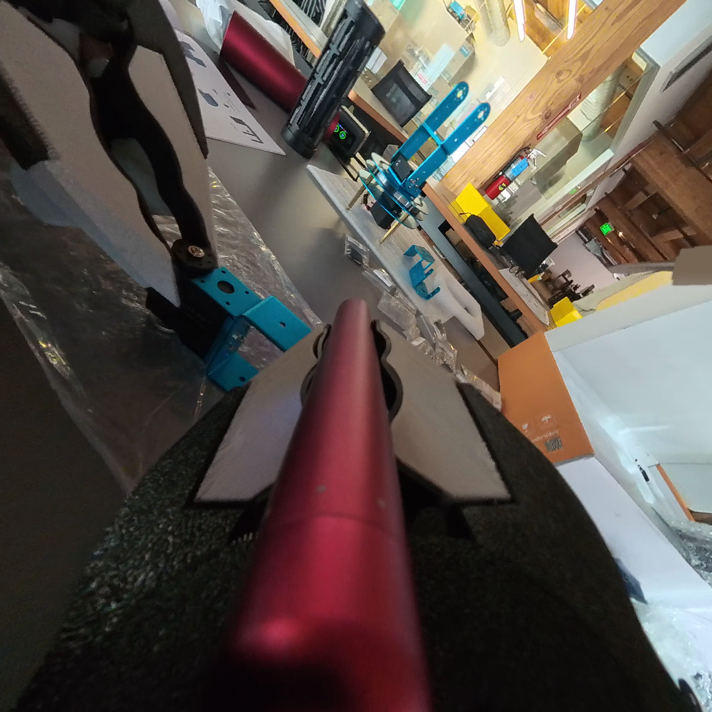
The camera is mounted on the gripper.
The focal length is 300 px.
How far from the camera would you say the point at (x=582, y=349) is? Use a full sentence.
The point at (x=582, y=349) has a depth from the camera of 412 mm.
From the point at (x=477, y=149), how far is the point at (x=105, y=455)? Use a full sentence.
The distance of the point at (x=477, y=149) from the point at (x=105, y=455) is about 2840 mm.
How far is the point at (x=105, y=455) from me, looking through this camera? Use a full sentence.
The point at (x=105, y=455) is at a depth of 123 mm.
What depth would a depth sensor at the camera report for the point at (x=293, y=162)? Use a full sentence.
The point at (x=293, y=162) sits 426 mm from the camera.
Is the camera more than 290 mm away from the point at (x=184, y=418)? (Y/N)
N
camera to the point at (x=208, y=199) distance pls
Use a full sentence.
Measured from the camera, the point at (x=208, y=199) is 150 mm away.
